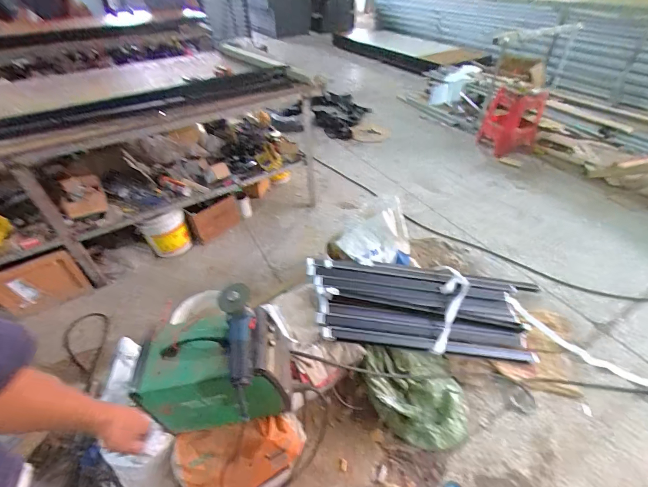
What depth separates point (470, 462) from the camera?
120.9cm

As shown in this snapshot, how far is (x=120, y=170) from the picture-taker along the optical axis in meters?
2.015

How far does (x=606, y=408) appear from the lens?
1.345 metres

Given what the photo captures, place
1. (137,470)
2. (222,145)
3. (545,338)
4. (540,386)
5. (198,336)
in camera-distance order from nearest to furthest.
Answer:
1. (198,336)
2. (137,470)
3. (540,386)
4. (545,338)
5. (222,145)

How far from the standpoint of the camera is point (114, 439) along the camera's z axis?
21.70 inches

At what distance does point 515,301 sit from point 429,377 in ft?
2.101

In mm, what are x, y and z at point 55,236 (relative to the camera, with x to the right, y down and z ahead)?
(-1377, -35, 1702)

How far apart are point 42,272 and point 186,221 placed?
74.8 centimetres

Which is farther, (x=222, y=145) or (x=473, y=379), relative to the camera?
(x=222, y=145)

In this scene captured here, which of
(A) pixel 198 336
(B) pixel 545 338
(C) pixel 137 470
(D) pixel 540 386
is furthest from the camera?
(B) pixel 545 338

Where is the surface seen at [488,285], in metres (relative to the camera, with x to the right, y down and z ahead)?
(0.828, 0.213, 1.667)

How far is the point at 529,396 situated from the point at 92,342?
2.047m

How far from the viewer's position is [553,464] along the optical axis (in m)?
1.202

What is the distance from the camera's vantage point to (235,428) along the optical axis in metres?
1.021

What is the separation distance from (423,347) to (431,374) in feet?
0.446

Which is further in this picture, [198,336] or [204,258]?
[204,258]

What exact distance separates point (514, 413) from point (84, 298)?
2203 mm

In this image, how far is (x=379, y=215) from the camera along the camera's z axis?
165.9 centimetres

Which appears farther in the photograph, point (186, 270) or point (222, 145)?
point (222, 145)

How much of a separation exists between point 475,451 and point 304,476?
639 millimetres

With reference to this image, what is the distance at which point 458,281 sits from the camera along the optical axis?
1.550 meters

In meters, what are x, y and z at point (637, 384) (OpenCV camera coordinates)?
(1.334, 0.597, 1.411)

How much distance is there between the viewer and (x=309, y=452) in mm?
1250
